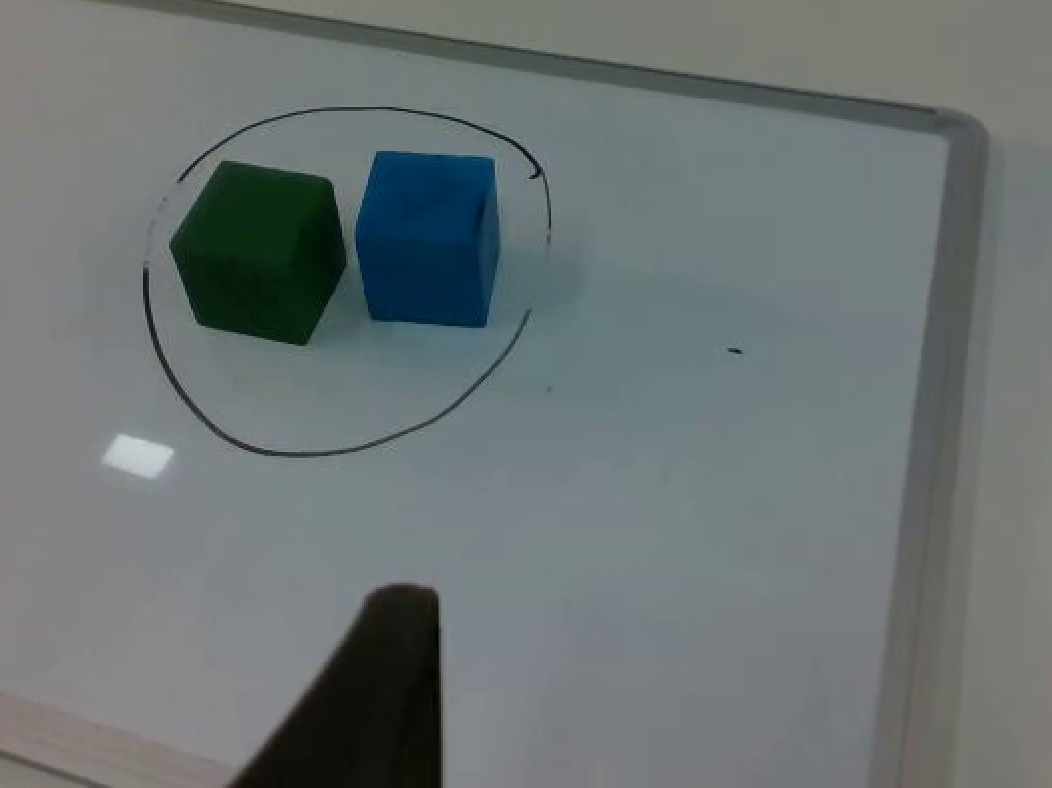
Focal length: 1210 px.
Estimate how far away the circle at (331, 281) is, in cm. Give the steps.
Physical size ≈ 17.0 cm
Endpoints: (144, 281), (539, 281)
Size in pixels = 539 - 144 = 395 px
Distance from the camera = focal length × physical size / size in pixels = 1210 × 17.0 / 395 = 52.1 cm
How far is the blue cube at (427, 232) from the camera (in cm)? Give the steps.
Physical size ≈ 6.8 cm
Endpoints: (422, 324), (432, 155)
Size in pixels = √((432 - 422)² + (324 - 155)²) = 169 px
Distance from the camera = focal length × physical size / size in pixels = 1210 × 6.8 / 169 = 48.7 cm
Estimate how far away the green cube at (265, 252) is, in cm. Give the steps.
Physical size ≈ 7.1 cm
Endpoints: (174, 235), (342, 267)
Size in pixels = √((342 - 174)² + (267 - 235)²) = 171 px
Distance from the camera = focal length × physical size / size in pixels = 1210 × 7.1 / 171 = 50.2 cm
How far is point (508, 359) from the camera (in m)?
0.481
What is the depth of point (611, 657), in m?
0.396
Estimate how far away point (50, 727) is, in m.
0.392
